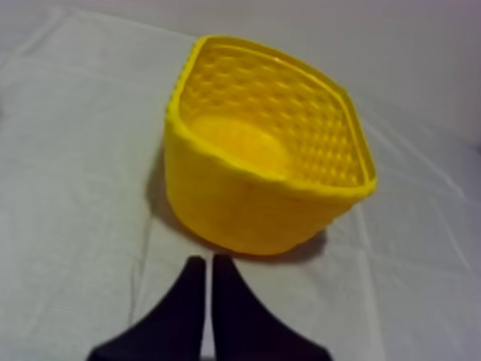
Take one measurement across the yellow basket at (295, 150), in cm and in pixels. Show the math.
Real span: about 16.1 cm
Opposite edges: (166, 115), (367, 195)
Apparent span = sqrt((367 - 166)^2 + (195 - 115)^2) = 216 px
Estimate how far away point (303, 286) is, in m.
0.32
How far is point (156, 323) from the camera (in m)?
0.08
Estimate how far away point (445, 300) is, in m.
0.36
